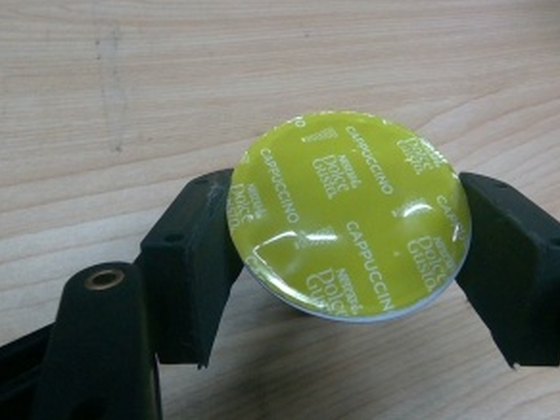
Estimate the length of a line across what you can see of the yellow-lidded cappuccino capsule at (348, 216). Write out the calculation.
Physical size ≈ 5.4 cm
Endpoints: (232, 177), (465, 255)
Apparent size = √((465 - 232)² + (255 - 177)²) = 246 px
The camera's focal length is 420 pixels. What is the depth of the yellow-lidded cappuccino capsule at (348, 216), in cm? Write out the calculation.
Depth = focal length × physical size / apparent size = 420 × 5.4 / 246 = 9.2 cm
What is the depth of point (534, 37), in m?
0.231
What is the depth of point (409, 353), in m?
0.131
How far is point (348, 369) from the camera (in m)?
0.127
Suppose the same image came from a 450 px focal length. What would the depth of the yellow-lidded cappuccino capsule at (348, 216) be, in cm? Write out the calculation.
Depth = focal length × physical size / apparent size = 450 × 5.4 / 246 = 9.9 cm
